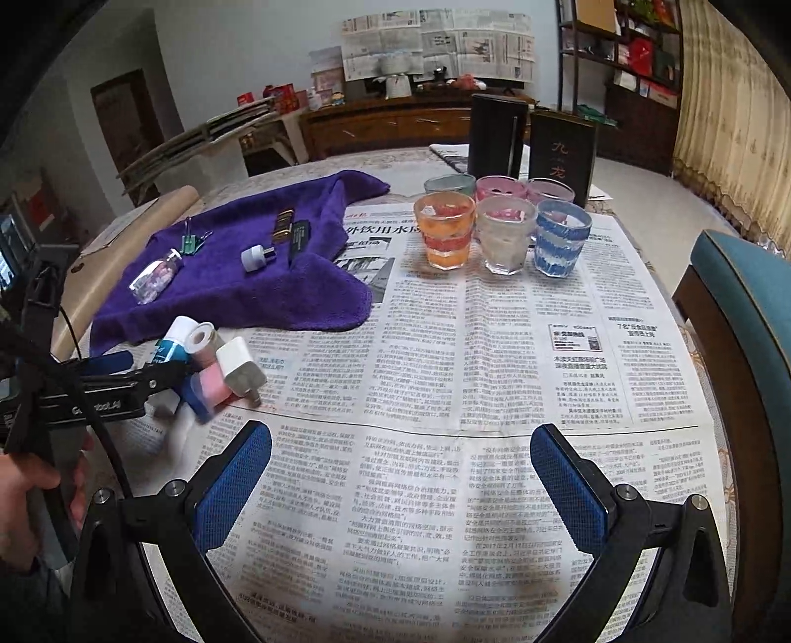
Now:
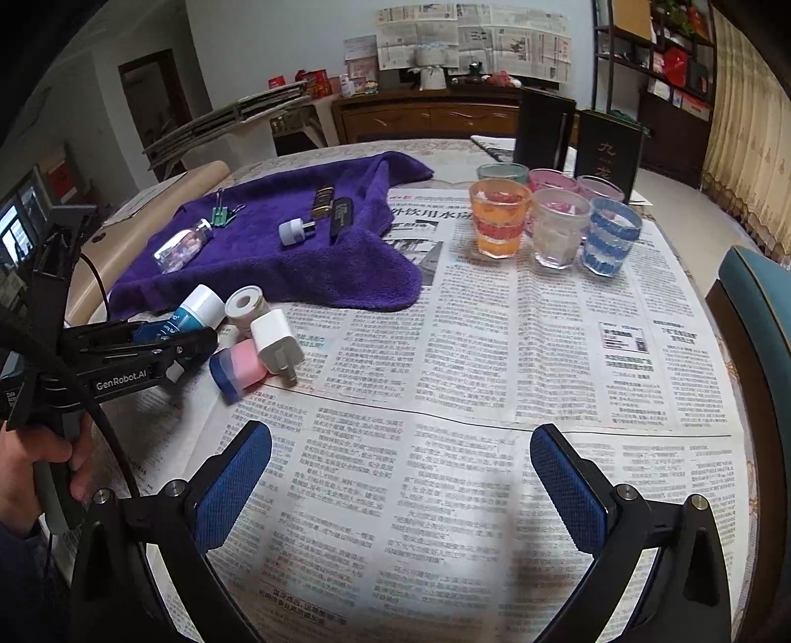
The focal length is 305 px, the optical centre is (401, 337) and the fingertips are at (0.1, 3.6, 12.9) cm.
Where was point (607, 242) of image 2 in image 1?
[555, 244]
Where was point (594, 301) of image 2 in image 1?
[545, 304]
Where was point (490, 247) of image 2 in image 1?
[438, 259]
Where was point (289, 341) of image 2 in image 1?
[251, 365]
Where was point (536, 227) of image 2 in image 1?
[482, 236]
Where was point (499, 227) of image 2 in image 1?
[444, 240]
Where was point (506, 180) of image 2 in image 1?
[451, 192]
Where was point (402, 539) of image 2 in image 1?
[358, 542]
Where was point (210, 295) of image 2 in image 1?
[188, 323]
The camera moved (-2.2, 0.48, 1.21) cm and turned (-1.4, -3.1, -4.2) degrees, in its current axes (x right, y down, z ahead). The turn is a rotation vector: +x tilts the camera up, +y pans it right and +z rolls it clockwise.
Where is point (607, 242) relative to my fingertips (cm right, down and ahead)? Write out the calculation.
Match in image 1: (555, 244)
Lens distortion: too large to triangulate
Estimated depth ≈ 18.4 cm
Right of the camera ≈ 15.6 cm
Down from the camera ≈ -7.2 cm
From the fingertips = (right, down, depth) - fingertips = (15.6, -7.2, 18.4) - (0.1, 3.6, 12.9) = (15.5, -10.8, 5.5) cm
If I closed now, would that point be between the fingertips? no
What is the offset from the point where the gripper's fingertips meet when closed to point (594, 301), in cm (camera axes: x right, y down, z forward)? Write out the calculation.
Match in image 1: (545, 304)
Lens distortion: too large to triangulate
Estimated depth ≈ 19.2 cm
Right of the camera ≈ 14.3 cm
Down from the camera ≈ -2.7 cm
From the fingertips = (right, down, depth) - fingertips = (14.3, -2.7, 19.2) - (0.1, 3.6, 12.9) = (14.2, -6.3, 6.3) cm
If I closed now, would that point be between the fingertips? no
